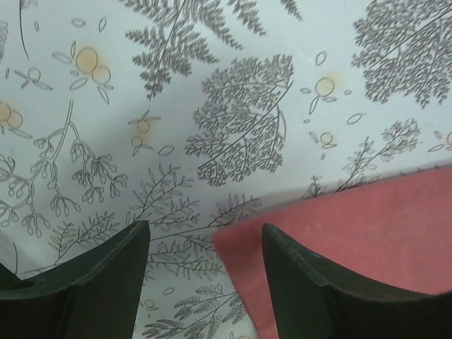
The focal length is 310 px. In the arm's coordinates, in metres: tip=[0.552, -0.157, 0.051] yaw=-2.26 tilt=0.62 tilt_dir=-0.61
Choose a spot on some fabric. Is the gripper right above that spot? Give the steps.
Fabric: at (394, 231)
Where the gripper would land: (207, 210)
Gap right in the image: about 0.104 m
Gap up in the image: about -0.008 m
Image right, in the arm's axes = (cos(yaw), sin(yaw)) = (cos(-2.26), sin(-2.26)) = (-0.636, -0.772)
Image up, in the arm's axes = (-sin(yaw), cos(yaw)) = (0.772, -0.636)
Move = gap right * image right + gap up * image up = 0.104 * (-0.636, -0.772) + (-0.008) * (0.772, -0.636) = (-0.072, -0.075) m
Goal = tip + move = (0.552, -0.157) + (-0.072, -0.075) = (0.480, -0.232) m
Length of the move = sqrt((-0.072)^2 + (-0.075)^2) = 0.104 m
Lined up (within 0.02 m)? 0.104 >= 0.02, so no
